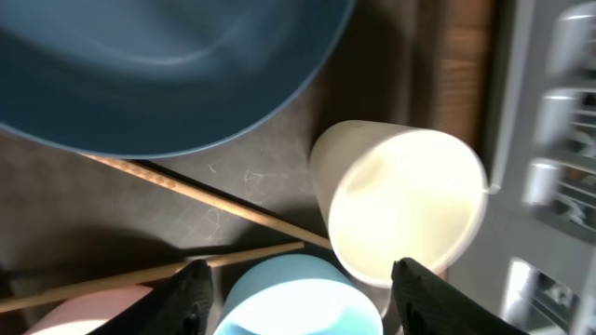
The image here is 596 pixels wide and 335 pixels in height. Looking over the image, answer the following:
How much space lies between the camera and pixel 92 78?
160 mm

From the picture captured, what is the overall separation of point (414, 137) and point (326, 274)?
0.371 feet

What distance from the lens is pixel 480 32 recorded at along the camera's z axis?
0.20 m

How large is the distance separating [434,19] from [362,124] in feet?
0.29

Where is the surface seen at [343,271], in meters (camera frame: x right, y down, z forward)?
(0.034, 0.082, 0.240)

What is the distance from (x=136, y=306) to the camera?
6.4 centimetres

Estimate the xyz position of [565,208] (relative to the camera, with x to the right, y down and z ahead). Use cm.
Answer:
(15.5, 2.4, 17.4)

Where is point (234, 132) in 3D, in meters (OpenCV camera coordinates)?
(-0.031, -0.017, 0.144)

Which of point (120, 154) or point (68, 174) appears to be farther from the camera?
point (68, 174)

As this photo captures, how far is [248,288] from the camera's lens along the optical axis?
0.639ft

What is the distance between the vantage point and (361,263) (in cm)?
14.3

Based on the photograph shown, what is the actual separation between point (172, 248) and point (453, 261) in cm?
22.8

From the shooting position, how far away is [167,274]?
0.665ft

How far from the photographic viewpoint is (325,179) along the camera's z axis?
0.488 feet

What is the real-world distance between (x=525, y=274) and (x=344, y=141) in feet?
0.54

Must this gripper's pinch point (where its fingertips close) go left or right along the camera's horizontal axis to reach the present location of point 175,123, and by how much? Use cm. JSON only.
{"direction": "left", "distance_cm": 6.3}

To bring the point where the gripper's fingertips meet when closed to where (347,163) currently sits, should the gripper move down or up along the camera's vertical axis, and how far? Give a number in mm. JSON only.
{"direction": "up", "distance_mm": 36}

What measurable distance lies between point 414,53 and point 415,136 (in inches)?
3.95

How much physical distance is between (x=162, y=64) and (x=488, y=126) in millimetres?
223

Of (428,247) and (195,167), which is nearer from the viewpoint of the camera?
(428,247)

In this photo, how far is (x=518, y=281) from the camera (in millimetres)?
208

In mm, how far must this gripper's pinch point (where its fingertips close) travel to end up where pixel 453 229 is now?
90

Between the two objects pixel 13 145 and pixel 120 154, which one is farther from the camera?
pixel 13 145

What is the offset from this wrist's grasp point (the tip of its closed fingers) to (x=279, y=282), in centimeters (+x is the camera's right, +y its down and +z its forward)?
(-1.1, 3.6, 8.9)

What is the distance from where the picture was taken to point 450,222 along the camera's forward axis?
14.7 cm
